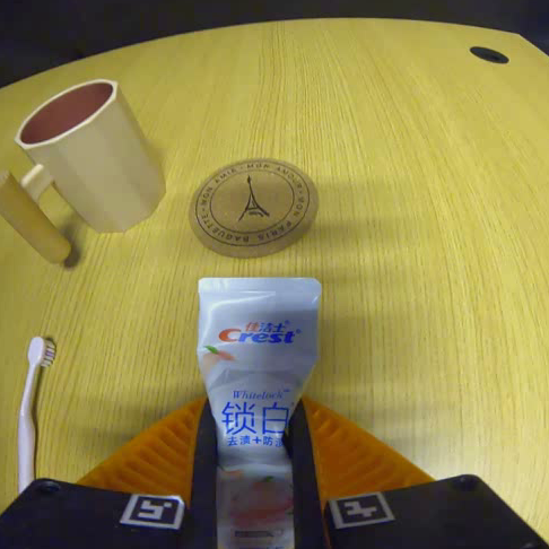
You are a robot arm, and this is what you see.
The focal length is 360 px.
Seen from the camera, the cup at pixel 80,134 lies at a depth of 19.3 cm.
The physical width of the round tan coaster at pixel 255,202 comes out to 9.0 cm.
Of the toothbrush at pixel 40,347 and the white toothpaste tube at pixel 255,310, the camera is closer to the white toothpaste tube.
